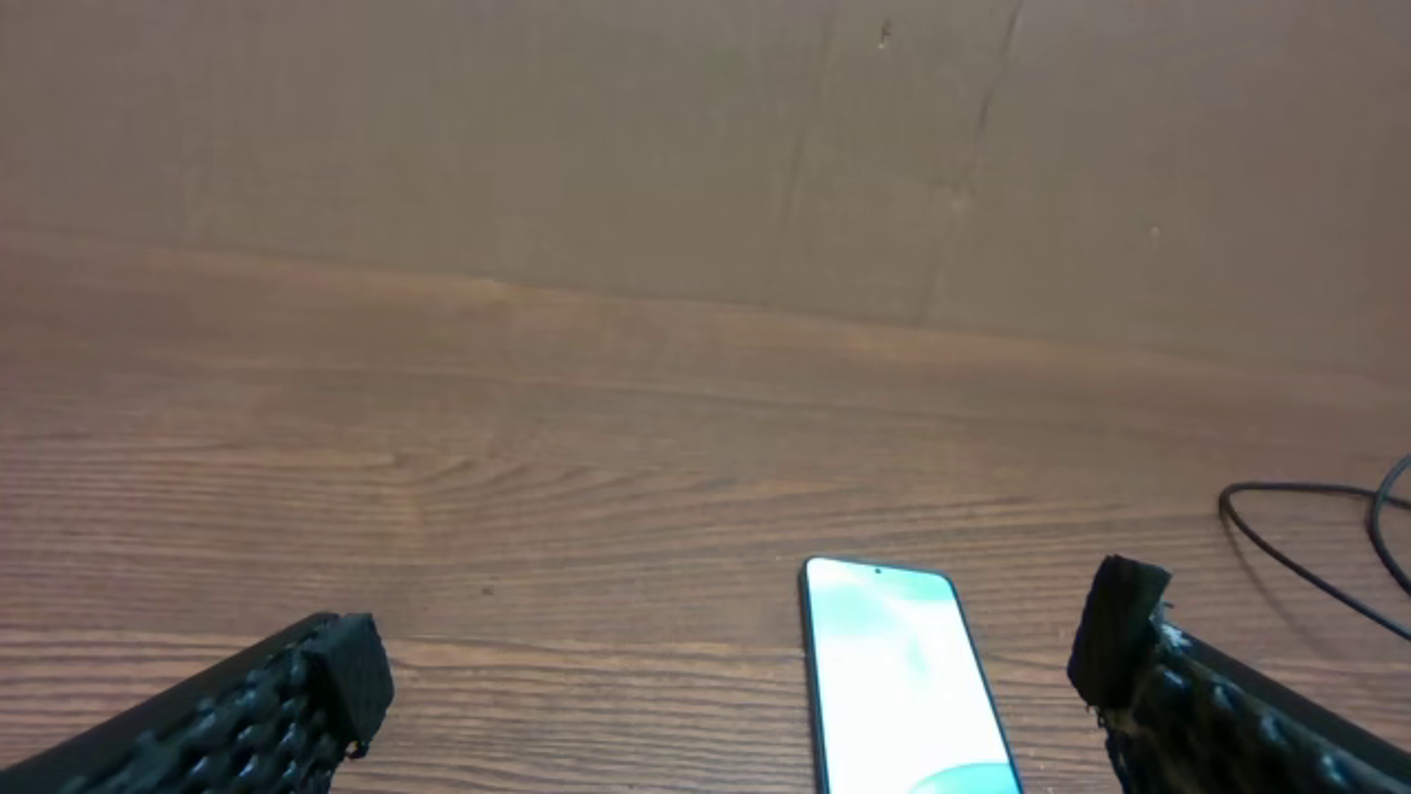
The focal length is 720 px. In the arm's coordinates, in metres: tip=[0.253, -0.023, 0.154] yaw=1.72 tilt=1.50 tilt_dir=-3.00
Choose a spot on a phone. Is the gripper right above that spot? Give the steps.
Phone: pixel (909, 735)
Going straight down, the gripper lands: below the image
Gap right in the image ~ 0.107 m
Gap up in the image ~ 0.107 m
Image right, in the arm's axes = (cos(yaw), sin(yaw)) = (cos(1.72), sin(1.72)) = (-0.149, 0.989)
Image up, in the arm's axes = (-sin(yaw), cos(yaw)) = (-0.989, -0.149)
Move = gap right * image right + gap up * image up = 0.107 * (-0.149, 0.989) + 0.107 * (-0.989, -0.149) = (-0.122, 0.090) m
Goal = tip + move = (0.253, -0.023) + (-0.122, 0.090) = (0.131, 0.067) m
Distance to move = sqrt((-0.122)**2 + 0.090**2) = 0.152 m
Lined up (within 0.02 m)? 0.152 >= 0.02, so no
